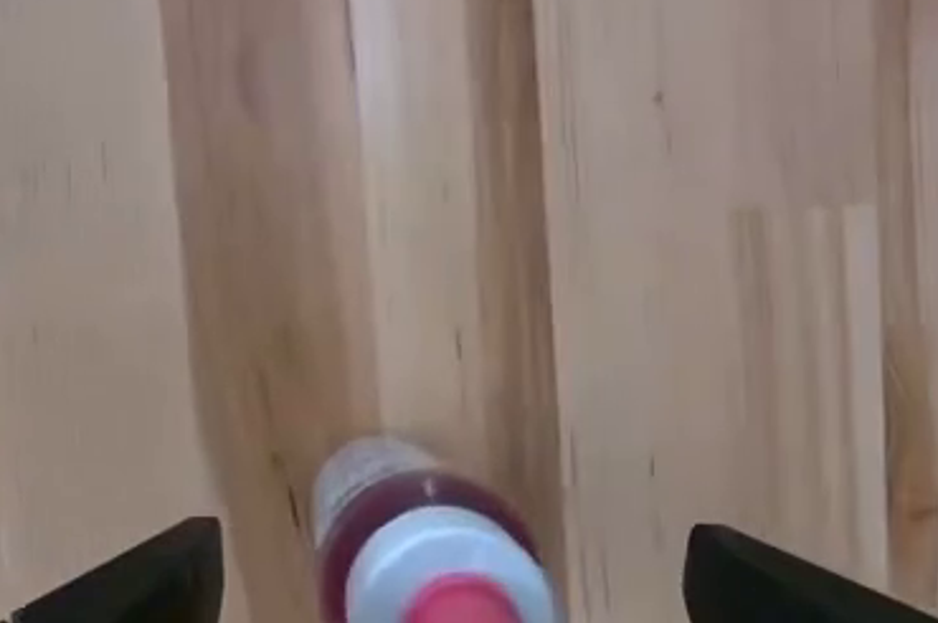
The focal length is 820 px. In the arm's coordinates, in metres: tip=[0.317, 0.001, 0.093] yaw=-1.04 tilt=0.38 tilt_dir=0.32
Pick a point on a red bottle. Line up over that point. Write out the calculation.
Red bottle: at (429, 591)
Spot straight below the gripper: (473, 567)
Offset right in the image ~ -0.007 m
Offset up in the image ~ -0.002 m
Image right, in the arm's axes = (cos(yaw), sin(yaw)) = (cos(-1.04), sin(-1.04)) = (0.506, -0.862)
Image up, in the arm's axes = (-sin(yaw), cos(yaw)) = (0.862, 0.506)
Move = offset right * image right + offset up * image up = -0.007 * (0.506, -0.862) + (-0.002) * (0.862, 0.506) = (-0.005, 0.005) m
Target = tip + move = (0.317, 0.001) + (-0.005, 0.005) = (0.312, 0.006) m
Distance to move = sqrt((-0.005)**2 + 0.005**2) = 0.007 m
Lined up to begin with (within 0.02 m)? 0.007 < 0.02, so yes
